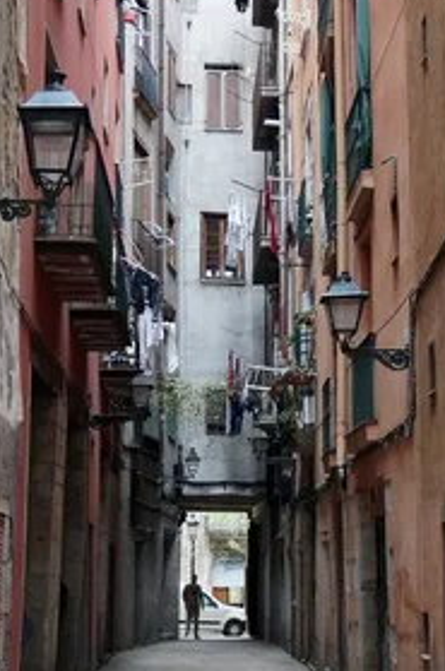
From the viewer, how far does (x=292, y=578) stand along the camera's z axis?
25554mm

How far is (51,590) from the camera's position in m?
13.9

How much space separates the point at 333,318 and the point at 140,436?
1691cm

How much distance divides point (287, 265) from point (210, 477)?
9.01 m

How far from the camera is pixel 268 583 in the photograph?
3315cm

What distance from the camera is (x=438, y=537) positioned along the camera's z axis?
10275 mm

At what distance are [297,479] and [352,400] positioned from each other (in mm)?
8299

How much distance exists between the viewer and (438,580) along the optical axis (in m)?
10.2

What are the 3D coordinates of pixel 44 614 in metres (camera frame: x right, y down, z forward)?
(-2.10, 3.28, 13.76)

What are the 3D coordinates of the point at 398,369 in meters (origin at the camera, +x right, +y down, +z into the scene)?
(1.73, 0.34, 11.75)

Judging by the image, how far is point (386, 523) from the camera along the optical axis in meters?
13.8

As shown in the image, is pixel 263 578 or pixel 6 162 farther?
pixel 263 578

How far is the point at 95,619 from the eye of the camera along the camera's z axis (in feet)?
62.1

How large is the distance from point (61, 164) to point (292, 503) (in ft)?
60.9

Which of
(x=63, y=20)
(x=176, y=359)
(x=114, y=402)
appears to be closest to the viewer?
(x=63, y=20)

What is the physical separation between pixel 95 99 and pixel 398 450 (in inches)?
347

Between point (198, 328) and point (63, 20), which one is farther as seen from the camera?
point (198, 328)

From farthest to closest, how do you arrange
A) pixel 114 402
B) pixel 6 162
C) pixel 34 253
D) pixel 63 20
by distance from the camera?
pixel 114 402 → pixel 63 20 → pixel 34 253 → pixel 6 162

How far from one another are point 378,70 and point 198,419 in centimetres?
2022

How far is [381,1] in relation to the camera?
14.3 metres

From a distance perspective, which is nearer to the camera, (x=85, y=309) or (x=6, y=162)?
(x=6, y=162)

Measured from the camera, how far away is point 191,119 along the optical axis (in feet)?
122

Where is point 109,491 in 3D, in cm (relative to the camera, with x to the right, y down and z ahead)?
(-217, 300, 2267)
